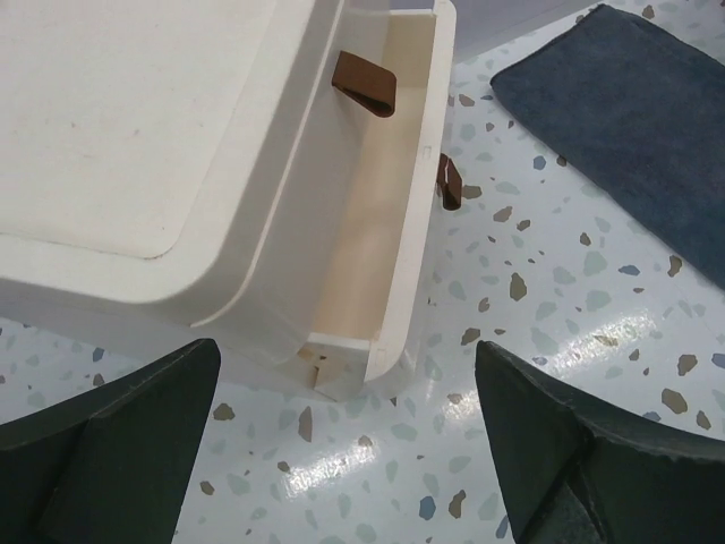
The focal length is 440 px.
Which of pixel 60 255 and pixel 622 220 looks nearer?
pixel 60 255

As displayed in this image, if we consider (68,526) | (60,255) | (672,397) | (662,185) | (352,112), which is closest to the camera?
(68,526)

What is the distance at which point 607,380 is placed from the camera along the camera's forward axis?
1.098 feet

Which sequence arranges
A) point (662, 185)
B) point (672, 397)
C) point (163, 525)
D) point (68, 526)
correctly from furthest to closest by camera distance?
point (662, 185) → point (672, 397) → point (163, 525) → point (68, 526)

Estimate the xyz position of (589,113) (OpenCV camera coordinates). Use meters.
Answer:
(0.209, -0.154, 0.416)

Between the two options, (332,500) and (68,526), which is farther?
(332,500)

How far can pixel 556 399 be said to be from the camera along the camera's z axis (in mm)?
92

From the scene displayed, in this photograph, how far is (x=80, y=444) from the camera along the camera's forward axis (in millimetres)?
76

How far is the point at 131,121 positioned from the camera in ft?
0.566

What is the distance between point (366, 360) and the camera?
9.19 inches

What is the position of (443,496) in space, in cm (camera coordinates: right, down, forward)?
(5.4, 16.3, 32.3)

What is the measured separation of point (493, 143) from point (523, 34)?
149 mm

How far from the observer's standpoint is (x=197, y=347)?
131 millimetres

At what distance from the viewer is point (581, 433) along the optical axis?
0.250ft

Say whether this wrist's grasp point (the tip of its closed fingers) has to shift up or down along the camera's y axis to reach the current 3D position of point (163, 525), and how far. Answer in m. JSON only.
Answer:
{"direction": "down", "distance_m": 0.037}

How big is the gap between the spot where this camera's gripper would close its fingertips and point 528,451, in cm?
6.7

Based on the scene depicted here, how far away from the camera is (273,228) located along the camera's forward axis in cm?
16.3

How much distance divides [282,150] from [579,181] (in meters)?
0.327

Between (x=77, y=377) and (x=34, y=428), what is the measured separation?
0.403 meters

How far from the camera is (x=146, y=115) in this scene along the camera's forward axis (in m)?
0.173

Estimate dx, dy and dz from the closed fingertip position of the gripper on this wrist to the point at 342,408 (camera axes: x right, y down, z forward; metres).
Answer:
(-0.014, 0.084, 0.211)

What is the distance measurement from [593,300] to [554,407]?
0.307 m

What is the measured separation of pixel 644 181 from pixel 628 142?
0.043m

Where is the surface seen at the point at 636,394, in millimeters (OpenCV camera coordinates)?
(199, 89, 327)

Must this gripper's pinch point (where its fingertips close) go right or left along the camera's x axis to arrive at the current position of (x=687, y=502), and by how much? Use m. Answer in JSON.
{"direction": "right", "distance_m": 0.046}

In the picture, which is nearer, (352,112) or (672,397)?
(352,112)

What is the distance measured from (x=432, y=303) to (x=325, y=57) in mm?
235
